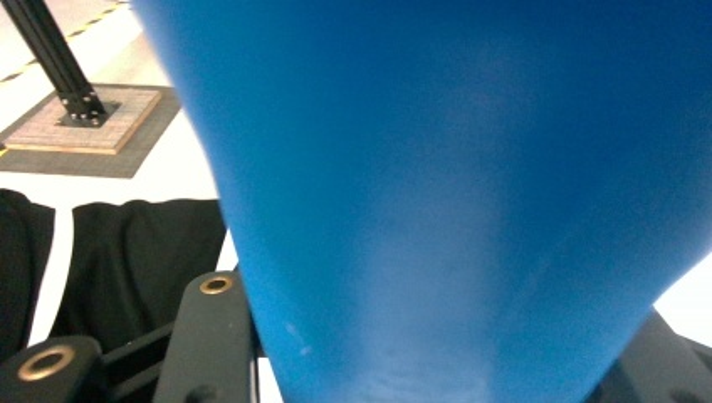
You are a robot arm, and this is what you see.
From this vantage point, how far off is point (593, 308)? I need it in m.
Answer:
About 0.056m.
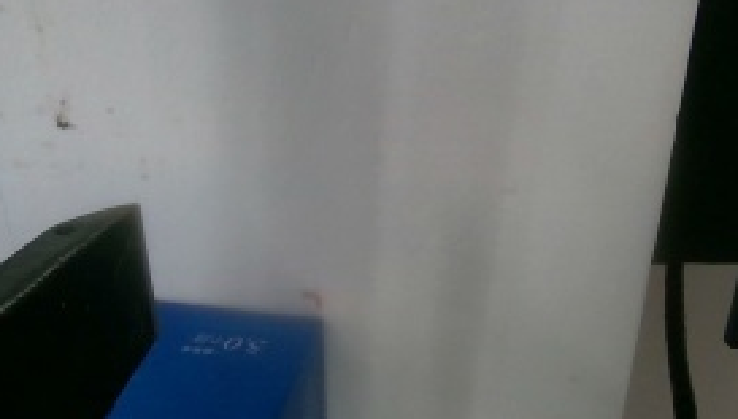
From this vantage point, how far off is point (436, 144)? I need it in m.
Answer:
About 0.237m.
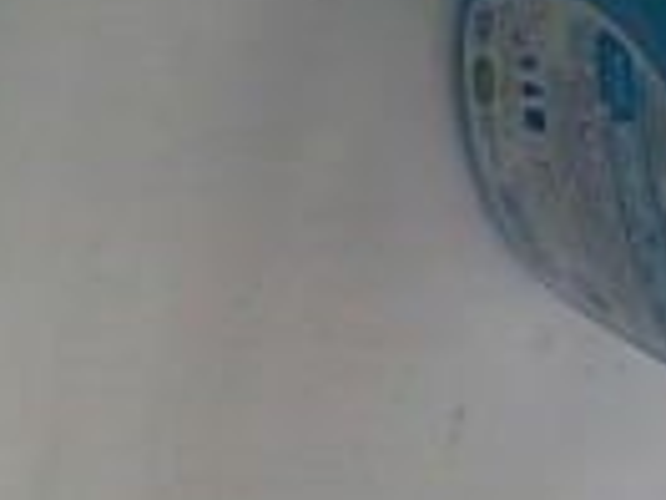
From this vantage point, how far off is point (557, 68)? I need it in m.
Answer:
About 0.208m.
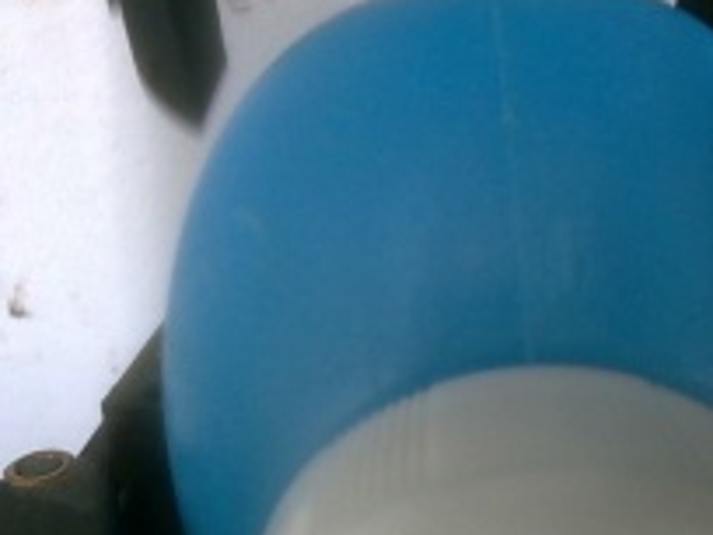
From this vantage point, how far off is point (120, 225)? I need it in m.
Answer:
About 0.281m.
